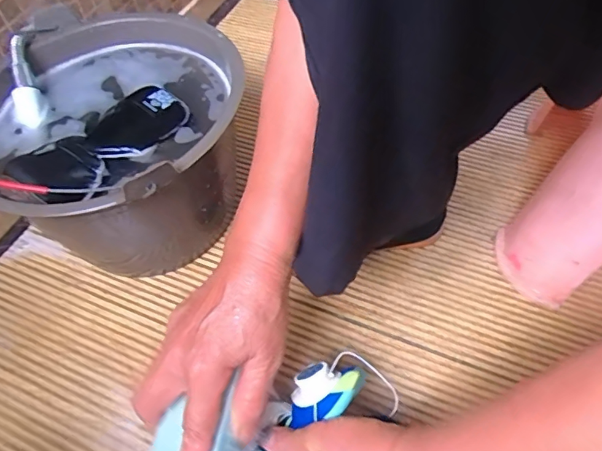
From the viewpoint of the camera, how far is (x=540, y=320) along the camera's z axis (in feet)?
1.502

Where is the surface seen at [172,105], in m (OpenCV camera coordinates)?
(-0.124, -0.117, 0.474)

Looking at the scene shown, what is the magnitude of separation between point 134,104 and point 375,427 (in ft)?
1.194

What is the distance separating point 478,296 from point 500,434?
0.778 ft

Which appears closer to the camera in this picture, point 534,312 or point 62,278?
point 534,312

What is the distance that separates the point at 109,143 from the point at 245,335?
0.245m

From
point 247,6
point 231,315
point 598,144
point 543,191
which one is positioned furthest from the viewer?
point 247,6

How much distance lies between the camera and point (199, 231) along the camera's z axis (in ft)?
1.668

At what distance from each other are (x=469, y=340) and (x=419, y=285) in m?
0.073

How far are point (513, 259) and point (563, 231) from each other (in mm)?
70

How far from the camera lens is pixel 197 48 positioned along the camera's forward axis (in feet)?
1.706

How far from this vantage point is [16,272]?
0.530 m

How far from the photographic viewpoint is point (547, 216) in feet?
1.409

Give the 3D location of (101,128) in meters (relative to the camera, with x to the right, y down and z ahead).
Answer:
(-0.190, -0.092, 0.466)

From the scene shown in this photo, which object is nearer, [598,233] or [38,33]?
[598,233]

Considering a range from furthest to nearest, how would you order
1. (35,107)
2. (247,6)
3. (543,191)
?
(247,6), (35,107), (543,191)

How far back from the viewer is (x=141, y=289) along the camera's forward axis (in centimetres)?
51.1

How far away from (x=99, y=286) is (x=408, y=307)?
327 millimetres

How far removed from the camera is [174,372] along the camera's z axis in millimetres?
315

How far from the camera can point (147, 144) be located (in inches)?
17.71

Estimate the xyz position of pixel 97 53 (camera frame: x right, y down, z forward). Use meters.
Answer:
(-0.219, -0.186, 0.528)

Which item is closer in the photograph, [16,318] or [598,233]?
[598,233]

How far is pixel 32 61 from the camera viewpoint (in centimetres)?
49.3
